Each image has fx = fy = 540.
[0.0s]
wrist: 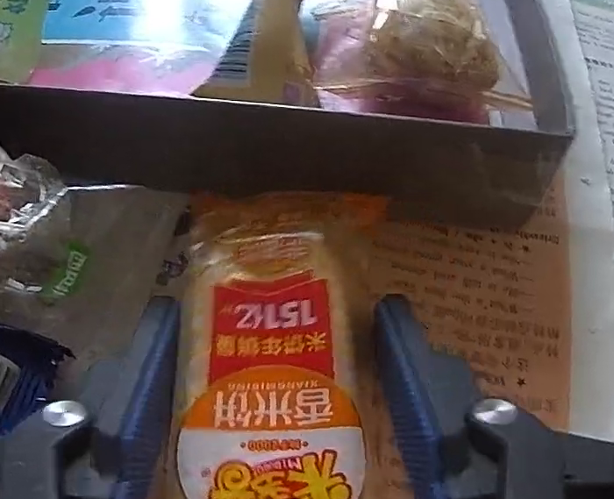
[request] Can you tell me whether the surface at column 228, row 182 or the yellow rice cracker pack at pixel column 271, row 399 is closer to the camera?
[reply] The yellow rice cracker pack at pixel column 271, row 399.
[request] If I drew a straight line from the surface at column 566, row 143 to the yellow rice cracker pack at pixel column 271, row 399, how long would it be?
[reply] About 9.2 centimeters.
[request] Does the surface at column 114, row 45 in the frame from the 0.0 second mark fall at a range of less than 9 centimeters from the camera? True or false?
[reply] False.
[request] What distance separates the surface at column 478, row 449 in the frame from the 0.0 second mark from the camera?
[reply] About 7.9 centimeters.
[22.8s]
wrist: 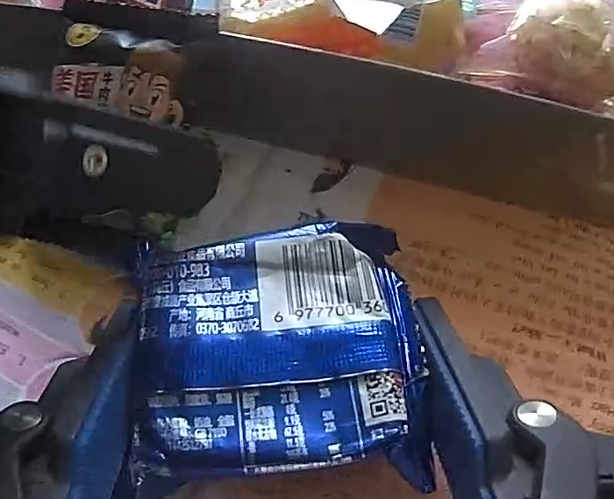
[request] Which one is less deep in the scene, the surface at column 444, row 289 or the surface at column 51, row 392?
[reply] The surface at column 51, row 392.
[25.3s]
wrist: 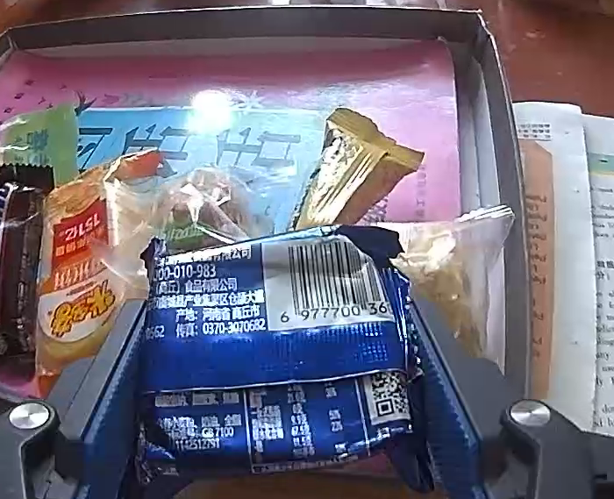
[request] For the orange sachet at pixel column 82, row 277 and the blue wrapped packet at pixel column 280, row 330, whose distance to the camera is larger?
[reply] The orange sachet.
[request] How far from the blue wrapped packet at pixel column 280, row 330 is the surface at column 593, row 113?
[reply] About 23.2 centimeters.
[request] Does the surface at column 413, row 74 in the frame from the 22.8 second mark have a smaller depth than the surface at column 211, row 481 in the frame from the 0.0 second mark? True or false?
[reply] False.
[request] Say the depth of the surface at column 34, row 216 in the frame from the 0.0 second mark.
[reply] About 11.1 centimeters.
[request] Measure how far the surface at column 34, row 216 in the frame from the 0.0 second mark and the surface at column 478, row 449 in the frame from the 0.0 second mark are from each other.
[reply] About 10.2 centimeters.
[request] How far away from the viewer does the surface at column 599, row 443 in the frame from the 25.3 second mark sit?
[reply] About 7.7 centimeters.
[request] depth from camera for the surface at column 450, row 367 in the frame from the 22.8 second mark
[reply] About 9.5 centimeters.
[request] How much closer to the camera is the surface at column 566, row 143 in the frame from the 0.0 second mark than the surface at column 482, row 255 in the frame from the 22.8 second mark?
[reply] 2.6 centimeters.
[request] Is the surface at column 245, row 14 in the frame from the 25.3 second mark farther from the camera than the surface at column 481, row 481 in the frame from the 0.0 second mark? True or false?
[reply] True.
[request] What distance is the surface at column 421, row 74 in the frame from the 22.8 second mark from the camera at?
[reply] About 13.0 centimeters.
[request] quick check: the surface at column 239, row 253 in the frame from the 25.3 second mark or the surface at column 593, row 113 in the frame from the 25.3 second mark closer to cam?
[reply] The surface at column 239, row 253 in the frame from the 25.3 second mark.
